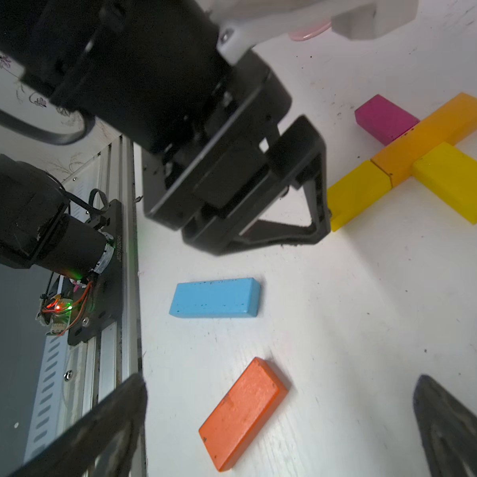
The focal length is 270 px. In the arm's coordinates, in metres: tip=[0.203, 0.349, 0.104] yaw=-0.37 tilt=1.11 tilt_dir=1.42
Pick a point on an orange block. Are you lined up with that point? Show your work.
Orange block: pixel (245, 412)
Going straight down, the gripper lands at: (337, 408)
Error right in the picture ~ -0.059 m
Error up in the picture ~ -0.002 m
Picture right, in the arm's axes = (cos(yaw), sin(yaw)) = (cos(-0.37), sin(-0.37)) = (0.932, -0.362)
Picture up, in the arm's axes = (-sin(yaw), cos(yaw)) = (0.362, 0.932)
Move = error right * picture right + error up * picture up = -0.059 * (0.932, -0.362) + (-0.002) * (0.362, 0.932) = (-0.056, 0.019) m
Target = tip + move = (0.203, 0.349) + (-0.056, 0.019) = (0.147, 0.368) m
Length of the move = sqrt((-0.056)**2 + 0.019**2) = 0.059 m
Lined up (within 0.02 m)? 0.059 >= 0.02, so no
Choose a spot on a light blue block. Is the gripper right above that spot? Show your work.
Light blue block: pixel (216, 298)
Going straight down, the gripper lands at: (337, 408)
Error right in the picture ~ -0.092 m
Error up in the picture ~ 0.078 m
Picture right, in the arm's axes = (cos(yaw), sin(yaw)) = (cos(-0.37), sin(-0.37)) = (0.932, -0.362)
Picture up, in the arm's axes = (-sin(yaw), cos(yaw)) = (0.362, 0.932)
Move = error right * picture right + error up * picture up = -0.092 * (0.932, -0.362) + 0.078 * (0.362, 0.932) = (-0.058, 0.106) m
Target = tip + move = (0.203, 0.349) + (-0.058, 0.106) = (0.145, 0.455) m
Length of the move = sqrt((-0.058)**2 + 0.106**2) = 0.121 m
Lined up (within 0.02 m)? 0.121 >= 0.02, so no
